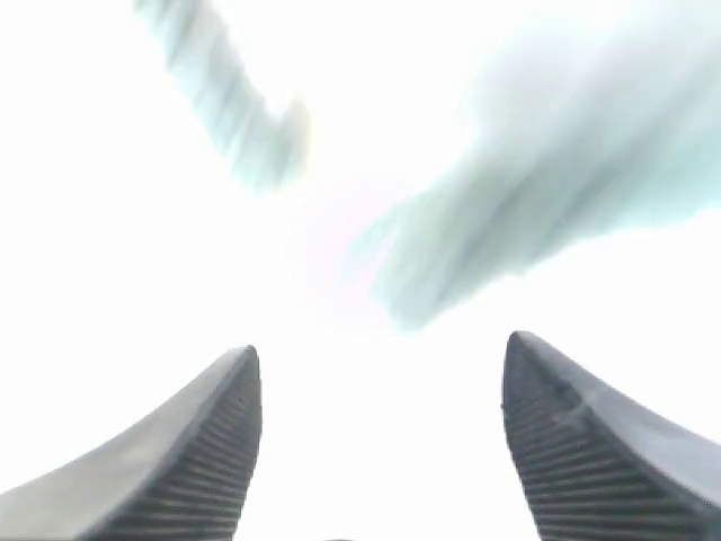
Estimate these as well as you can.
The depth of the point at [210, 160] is 17.5 centimeters.
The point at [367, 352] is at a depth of 16.9 centimeters.
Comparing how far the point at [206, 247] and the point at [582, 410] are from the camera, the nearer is the point at [582, 410].
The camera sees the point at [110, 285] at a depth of 18.9 centimeters.
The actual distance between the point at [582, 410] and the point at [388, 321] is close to 8.7 centimeters.
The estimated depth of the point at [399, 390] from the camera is 16.8 centimeters.
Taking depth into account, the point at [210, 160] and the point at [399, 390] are 9.2 centimeters apart.
